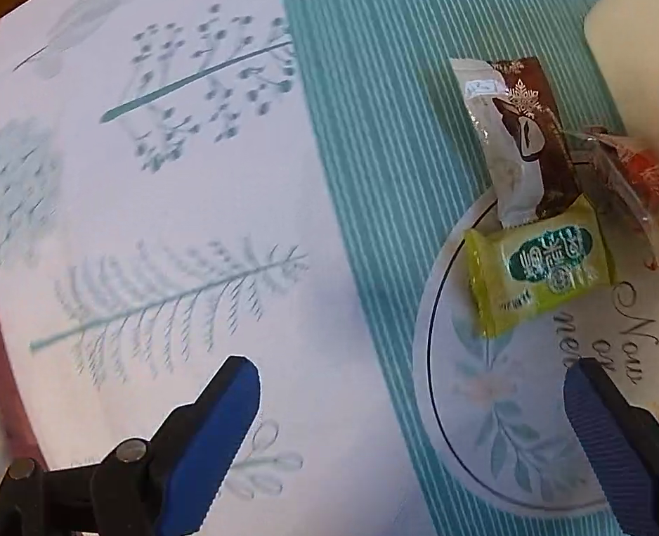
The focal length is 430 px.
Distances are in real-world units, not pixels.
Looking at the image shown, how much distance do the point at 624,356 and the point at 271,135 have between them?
0.707 feet

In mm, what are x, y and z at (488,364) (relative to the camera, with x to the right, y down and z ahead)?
(74, 46, 193)

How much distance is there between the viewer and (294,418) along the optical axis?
0.639ft

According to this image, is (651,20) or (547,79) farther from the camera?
(547,79)

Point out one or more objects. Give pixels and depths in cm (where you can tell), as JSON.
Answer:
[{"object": "tablecloth", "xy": [185, 207], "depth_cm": 19.7}, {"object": "cream bin", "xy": [656, 53], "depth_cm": 13.9}, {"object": "green snack packet", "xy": [540, 267], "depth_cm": 17.5}, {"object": "red clear-wrapped snack", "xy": [638, 179]}]

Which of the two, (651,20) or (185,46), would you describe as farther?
(185,46)

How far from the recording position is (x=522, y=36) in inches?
7.64

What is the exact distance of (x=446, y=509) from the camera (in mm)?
192

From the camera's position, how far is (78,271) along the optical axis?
19.9 centimetres

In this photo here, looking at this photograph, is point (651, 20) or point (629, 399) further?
point (629, 399)

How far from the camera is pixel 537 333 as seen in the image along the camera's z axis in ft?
0.630

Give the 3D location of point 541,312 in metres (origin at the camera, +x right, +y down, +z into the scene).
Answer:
(0.094, 0.021, 0.177)

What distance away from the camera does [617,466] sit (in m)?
0.071

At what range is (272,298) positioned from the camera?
0.642ft

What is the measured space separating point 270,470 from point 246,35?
0.708 ft

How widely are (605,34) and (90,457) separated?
361 millimetres

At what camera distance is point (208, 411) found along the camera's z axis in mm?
96

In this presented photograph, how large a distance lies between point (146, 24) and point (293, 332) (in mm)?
185
